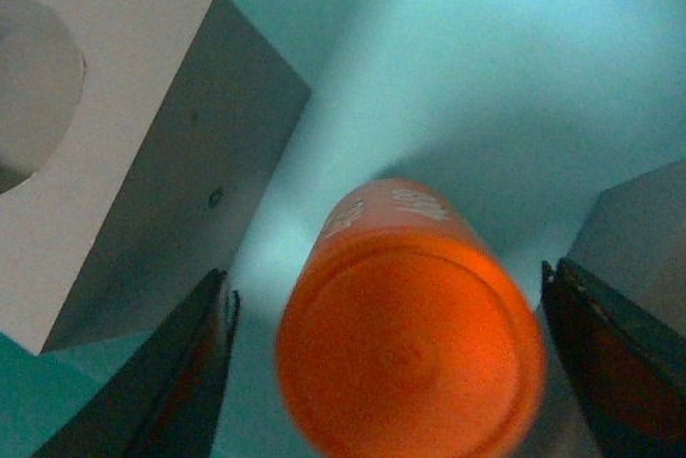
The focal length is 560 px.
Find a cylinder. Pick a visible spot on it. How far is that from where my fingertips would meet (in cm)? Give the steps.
Where the fingertips would meet: pixel (363, 275), depth ≈ 10.0 cm
Cylinder: pixel (410, 346), depth ≈ 9.0 cm
Forward = object depth − fingertip depth = 9.0 − 10.0 = -1.0 cm
Right of the fingertips ≈ 0.7 cm
Down from the fingertips ≈ 0.9 cm
Straight-line distance = √(forward² + right² + down²) = √((-1.0)² + 0.7² + 0.9²) = 1.5 cm
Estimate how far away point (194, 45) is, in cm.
12.7
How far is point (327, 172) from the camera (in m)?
0.197
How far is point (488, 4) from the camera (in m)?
0.196
